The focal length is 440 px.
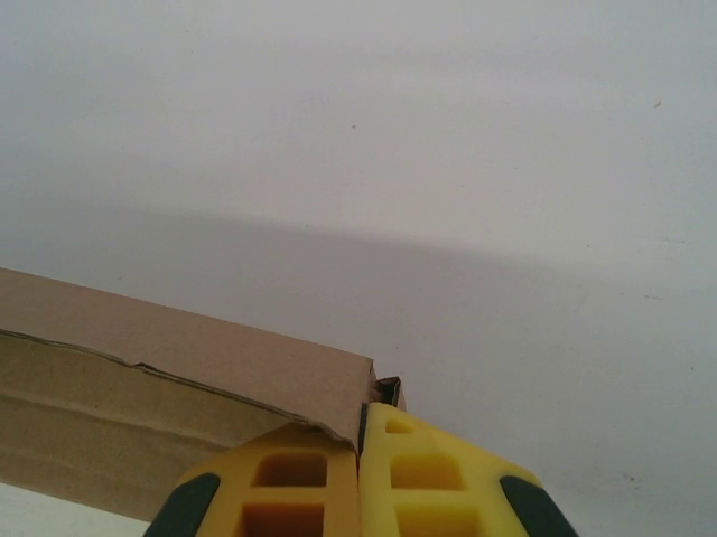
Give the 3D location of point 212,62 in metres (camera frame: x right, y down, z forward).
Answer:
(-0.106, -0.147, 0.309)

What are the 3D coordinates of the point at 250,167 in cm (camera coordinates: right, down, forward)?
(-6.7, -6.1, 26.5)

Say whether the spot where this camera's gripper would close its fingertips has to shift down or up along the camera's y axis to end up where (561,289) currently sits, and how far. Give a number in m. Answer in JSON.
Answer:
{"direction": "up", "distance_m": 0.025}

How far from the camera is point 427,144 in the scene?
0.831ft

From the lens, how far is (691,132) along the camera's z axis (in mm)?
233

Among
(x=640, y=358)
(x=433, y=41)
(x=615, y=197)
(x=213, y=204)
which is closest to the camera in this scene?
(x=640, y=358)

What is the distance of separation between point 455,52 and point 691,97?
0.450 ft

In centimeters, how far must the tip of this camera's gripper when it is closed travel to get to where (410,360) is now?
11.3

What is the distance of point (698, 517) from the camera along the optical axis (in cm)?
16.5

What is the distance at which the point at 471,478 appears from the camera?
0.06 metres

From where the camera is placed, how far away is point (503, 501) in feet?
0.19

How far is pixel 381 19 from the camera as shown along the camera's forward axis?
30.3 cm

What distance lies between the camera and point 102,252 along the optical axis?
25.4 centimetres

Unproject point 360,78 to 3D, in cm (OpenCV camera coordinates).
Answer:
(-0.1, -12.3, 28.3)

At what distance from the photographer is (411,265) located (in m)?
0.22

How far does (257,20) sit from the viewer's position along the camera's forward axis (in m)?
0.32

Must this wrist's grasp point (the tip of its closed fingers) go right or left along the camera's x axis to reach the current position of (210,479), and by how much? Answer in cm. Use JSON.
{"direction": "left", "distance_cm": 2.3}

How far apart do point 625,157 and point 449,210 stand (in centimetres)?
9.9

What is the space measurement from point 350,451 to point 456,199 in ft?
0.61

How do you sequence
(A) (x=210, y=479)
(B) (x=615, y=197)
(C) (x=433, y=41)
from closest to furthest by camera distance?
1. (A) (x=210, y=479)
2. (B) (x=615, y=197)
3. (C) (x=433, y=41)

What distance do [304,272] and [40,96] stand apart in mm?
259

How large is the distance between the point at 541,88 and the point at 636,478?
8.24 inches

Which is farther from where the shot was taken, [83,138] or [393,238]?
[83,138]

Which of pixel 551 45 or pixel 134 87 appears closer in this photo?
pixel 551 45

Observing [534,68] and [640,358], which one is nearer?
[640,358]

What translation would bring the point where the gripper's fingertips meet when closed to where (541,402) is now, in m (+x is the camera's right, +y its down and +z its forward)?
(0.078, 0.023, 0.096)

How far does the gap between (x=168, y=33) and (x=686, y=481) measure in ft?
1.35
